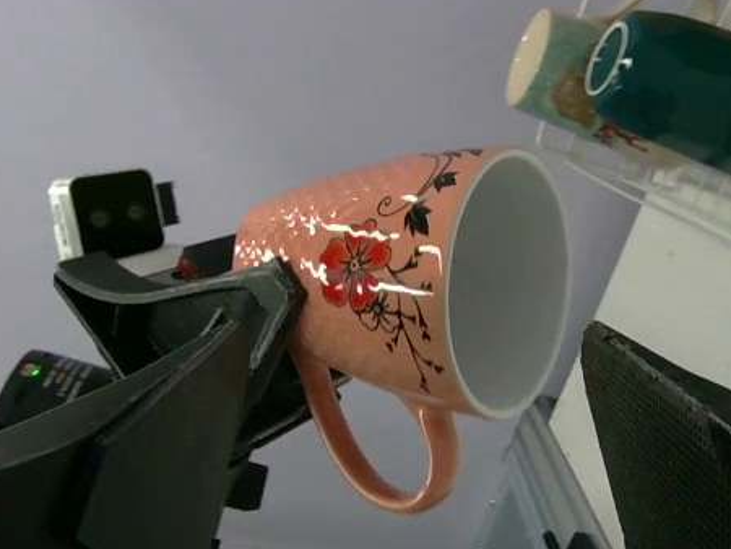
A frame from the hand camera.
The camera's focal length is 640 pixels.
The z-distance from the camera to the dark green mug @ x=697, y=88 is 13.7 inches.
Seen from the camera, point x=510, y=382 lies at a depth of 7.2 inches.
From where the picture was taken, point x=501, y=25 is about 22.7 inches away.
The 3D distance between point x=369, y=517 and the cream floral mug @ x=554, y=70 comes to 22.6 inches.
